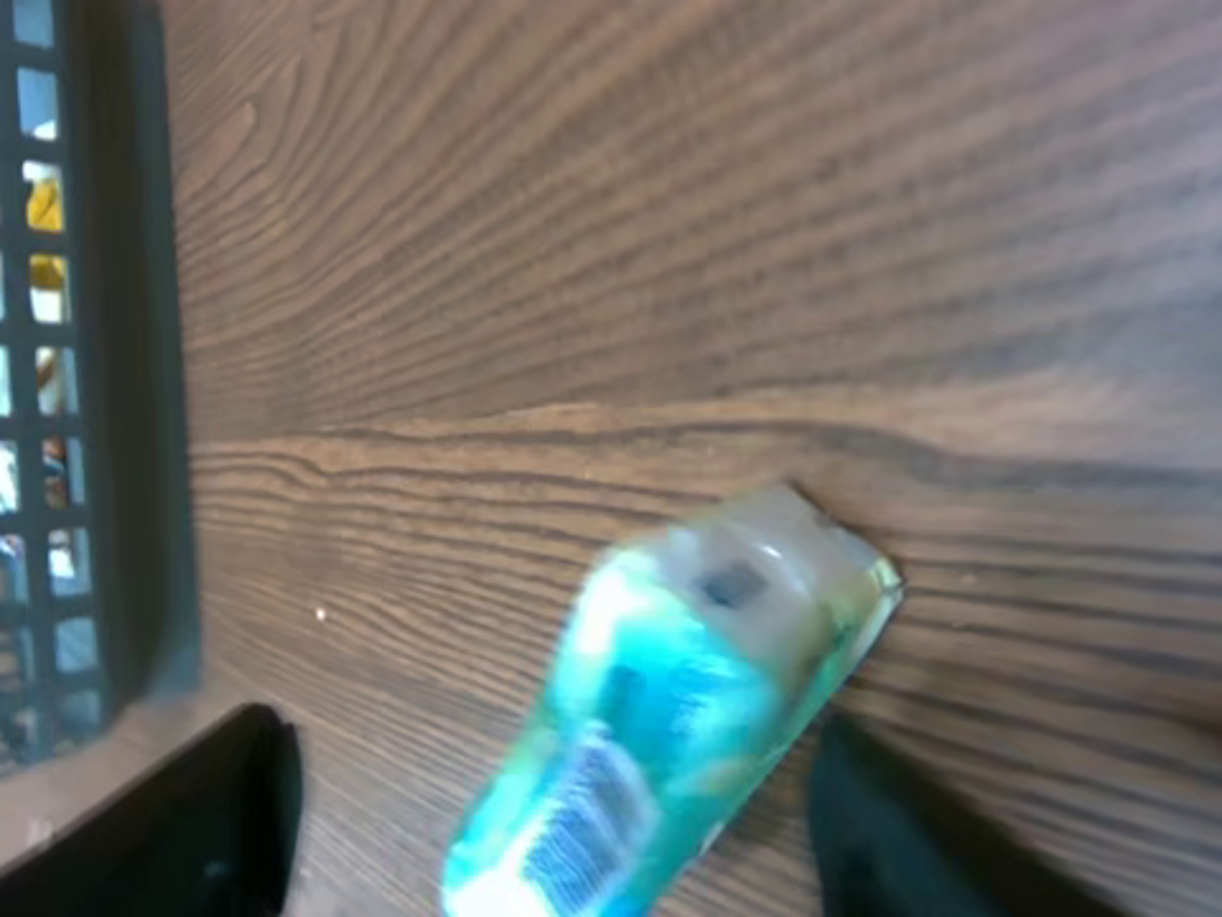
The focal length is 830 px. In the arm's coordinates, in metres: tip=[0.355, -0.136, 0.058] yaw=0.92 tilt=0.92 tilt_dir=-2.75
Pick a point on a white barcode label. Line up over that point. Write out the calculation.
White barcode label: pixel (581, 844)
Where the gripper would land: (621, 724)
Gap right in the image ~ -0.006 m
Gap up in the image ~ -0.018 m
Image right, in the arm's axes = (cos(yaw), sin(yaw)) = (cos(0.92), sin(0.92)) = (0.606, 0.796)
Image up, in the arm's axes = (-sin(yaw), cos(yaw)) = (-0.796, 0.606)
Move = gap right * image right + gap up * image up = -0.006 * (0.606, 0.796) + (-0.018) * (-0.796, 0.606) = (0.011, -0.016) m
Target = tip + move = (0.355, -0.136) + (0.011, -0.016) = (0.366, -0.152) m
Distance to move = sqrt(0.011**2 + (-0.016)**2) = 0.019 m
Lined up before moving (within 0.02 m)? 0.019 < 0.02, so yes
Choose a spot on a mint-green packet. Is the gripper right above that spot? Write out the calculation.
Mint-green packet: pixel (734, 607)
Where the gripper would land: (621, 724)
Gap right in the image ~ 0.010 m
Gap up in the image ~ 0.015 m
Image right, in the arm's axes = (cos(yaw), sin(yaw)) = (cos(0.92), sin(0.92)) = (0.606, 0.796)
Image up, in the arm's axes = (-sin(yaw), cos(yaw)) = (-0.796, 0.606)
Move = gap right * image right + gap up * image up = 0.010 * (0.606, 0.796) + 0.015 * (-0.796, 0.606) = (-0.006, 0.017) m
Target = tip + move = (0.355, -0.136) + (-0.006, 0.017) = (0.349, -0.119) m
Distance to move = sqrt((-0.006)**2 + 0.017**2) = 0.018 m
Lined up (within 0.02 m)? 0.018 < 0.02, so yes
